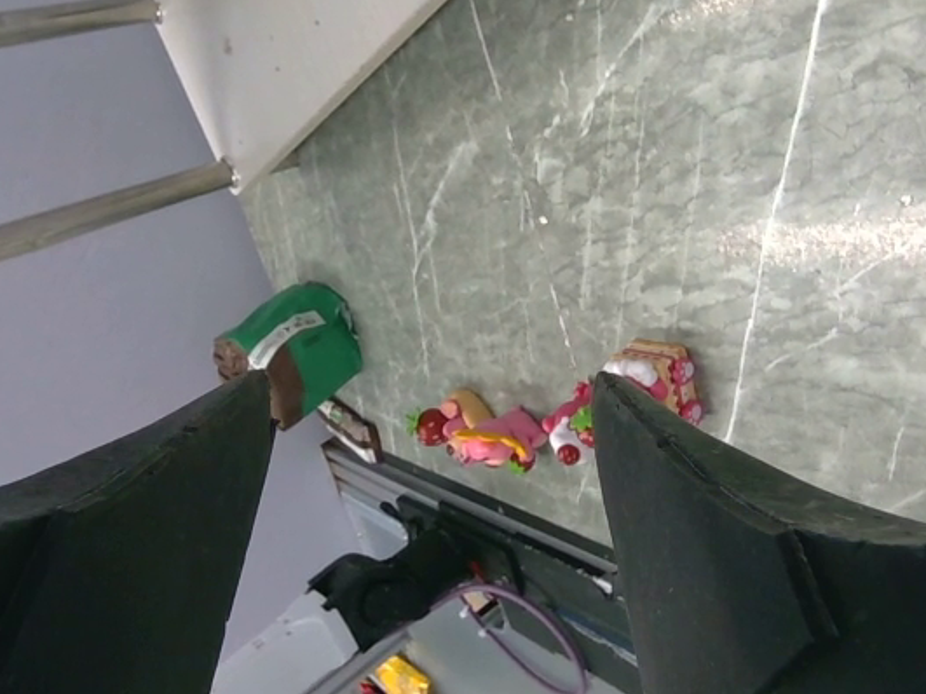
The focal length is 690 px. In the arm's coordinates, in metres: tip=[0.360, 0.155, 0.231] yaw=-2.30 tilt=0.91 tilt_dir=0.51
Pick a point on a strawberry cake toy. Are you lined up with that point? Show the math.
Strawberry cake toy: pixel (660, 367)
Where the gripper would land if it went straight down: (884, 145)
Error right in the image ≈ -0.060 m
Error up in the image ≈ -0.139 m
Image right, in the arm's axes = (cos(yaw), sin(yaw)) = (cos(-2.30), sin(-2.30)) = (-0.666, -0.746)
Image up, in the arm's axes = (-sin(yaw), cos(yaw)) = (0.746, -0.666)
Move = error right * image right + error up * image up = -0.060 * (-0.666, -0.746) + (-0.139) * (0.746, -0.666) = (-0.064, 0.137) m
Target = tip + move = (0.360, 0.155) + (-0.064, 0.137) = (0.296, 0.292) m
Length of the move = sqrt((-0.064)^2 + 0.137^2) = 0.151 m
Lined up (within 0.02 m)? 0.151 >= 0.02, so no
